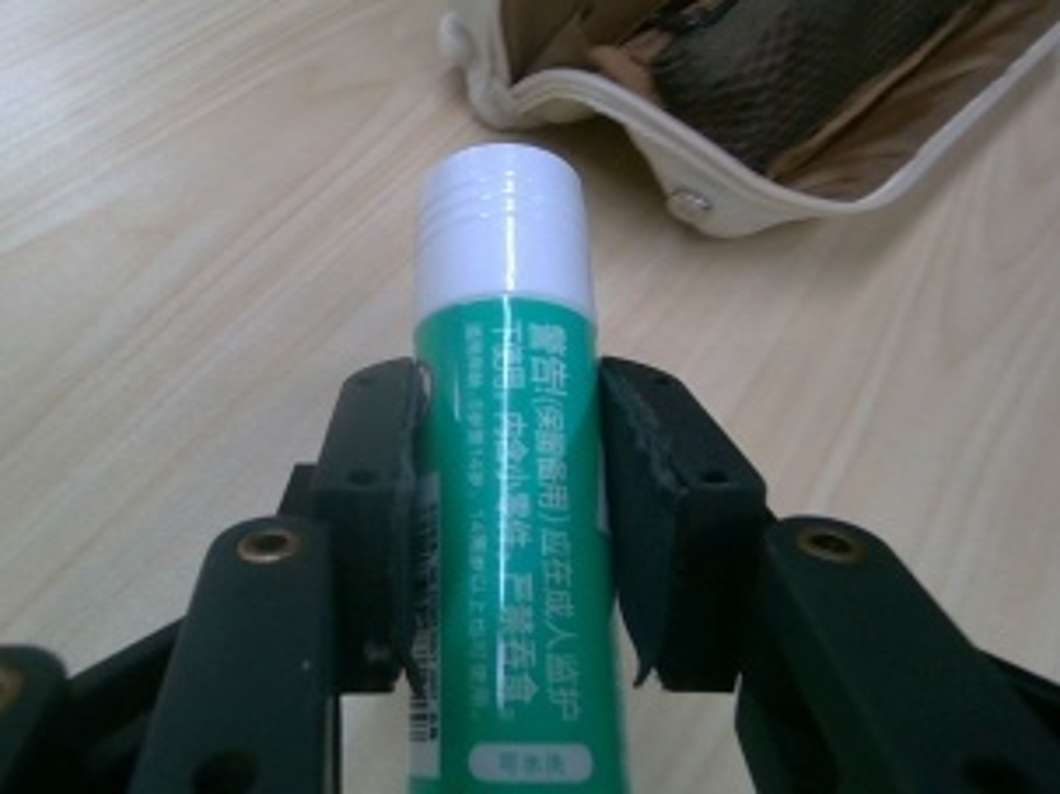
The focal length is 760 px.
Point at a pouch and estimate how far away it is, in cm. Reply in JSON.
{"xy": [792, 71], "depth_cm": 18.4}
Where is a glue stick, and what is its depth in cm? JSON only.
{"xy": [519, 732], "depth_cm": 7.8}
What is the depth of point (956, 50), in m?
0.24
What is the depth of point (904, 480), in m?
0.17
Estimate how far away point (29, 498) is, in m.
0.15
